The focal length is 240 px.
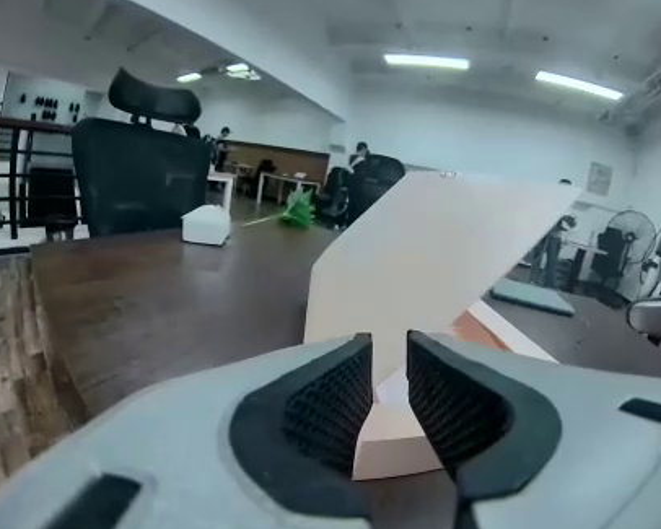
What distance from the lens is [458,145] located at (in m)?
3.680

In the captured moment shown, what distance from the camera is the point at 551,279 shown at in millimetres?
2849

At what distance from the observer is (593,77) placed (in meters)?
1.514

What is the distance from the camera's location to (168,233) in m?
0.579

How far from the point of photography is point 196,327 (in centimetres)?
30.7

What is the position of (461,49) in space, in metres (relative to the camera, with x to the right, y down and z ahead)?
(1.757, -3.025, 2.321)

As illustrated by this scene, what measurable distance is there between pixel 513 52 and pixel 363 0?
2245 mm

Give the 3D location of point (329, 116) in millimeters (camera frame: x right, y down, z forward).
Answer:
(-117, -3036, 4550)

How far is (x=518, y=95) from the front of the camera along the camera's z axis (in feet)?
9.142

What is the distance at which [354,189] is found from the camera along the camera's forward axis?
157.5 centimetres

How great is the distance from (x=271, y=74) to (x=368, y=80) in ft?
8.016

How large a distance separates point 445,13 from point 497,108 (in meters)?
1.986

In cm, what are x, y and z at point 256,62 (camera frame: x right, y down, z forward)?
(-106.4, -244.9, 248.0)

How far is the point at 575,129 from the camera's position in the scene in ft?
8.144

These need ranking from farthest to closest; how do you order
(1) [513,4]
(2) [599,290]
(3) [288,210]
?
(2) [599,290] → (1) [513,4] → (3) [288,210]

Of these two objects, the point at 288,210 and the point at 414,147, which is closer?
the point at 288,210

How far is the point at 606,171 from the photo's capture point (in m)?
2.404

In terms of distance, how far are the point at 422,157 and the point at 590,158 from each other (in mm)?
3155

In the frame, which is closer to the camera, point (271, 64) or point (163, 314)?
point (163, 314)

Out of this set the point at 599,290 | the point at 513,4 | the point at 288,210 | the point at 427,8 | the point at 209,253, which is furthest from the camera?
the point at 599,290

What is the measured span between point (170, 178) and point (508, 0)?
3668 mm

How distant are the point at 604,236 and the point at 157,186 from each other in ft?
17.675

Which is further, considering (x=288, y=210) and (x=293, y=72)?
(x=293, y=72)
